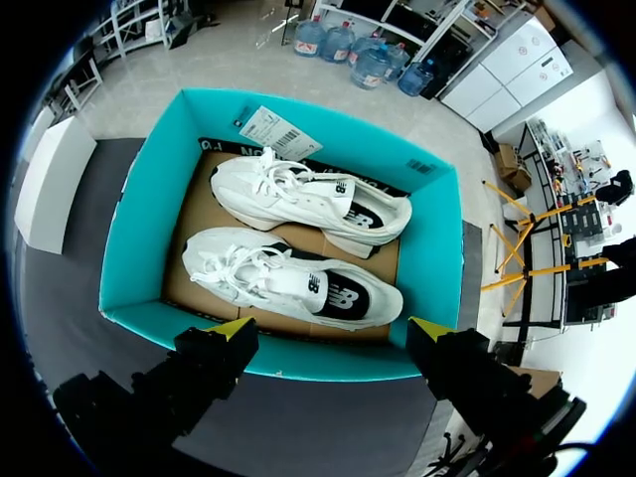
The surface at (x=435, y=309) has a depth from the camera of 10 inches.
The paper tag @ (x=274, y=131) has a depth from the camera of 10 inches.
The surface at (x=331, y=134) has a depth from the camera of 10 inches.
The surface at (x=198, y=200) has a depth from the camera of 11 inches.
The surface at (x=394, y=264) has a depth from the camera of 14 inches.
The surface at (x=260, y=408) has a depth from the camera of 10 inches.
